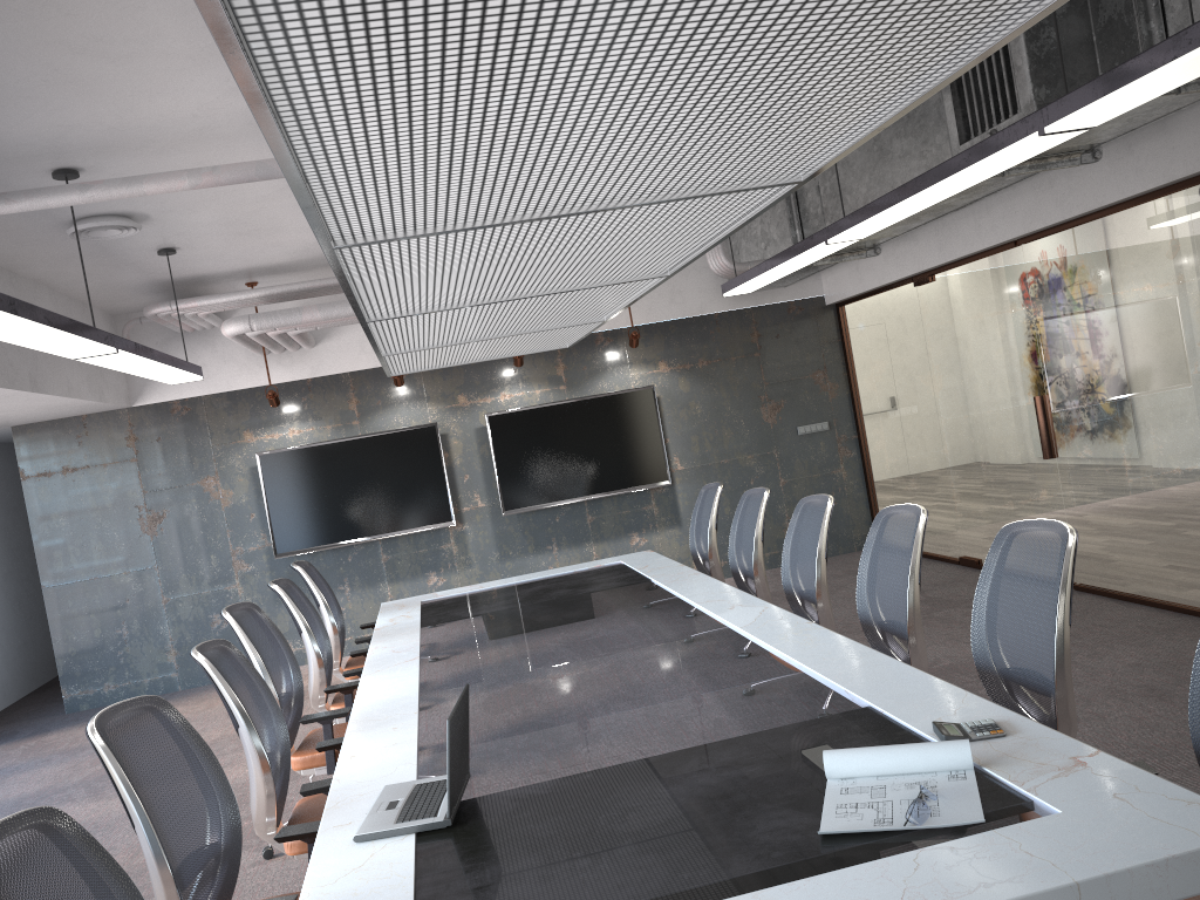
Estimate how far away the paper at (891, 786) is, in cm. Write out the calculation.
Opposite edges: (824, 796), (978, 784)
Real span ≈ 35.6 cm
Apparent span = √((978 - 824)² + (796 - 784)²) = 154 px
Focal length ≈ 1040 px
Depth = focal length · real span / apparent span = 1040 · 35.6 / 154 = 240.4 cm
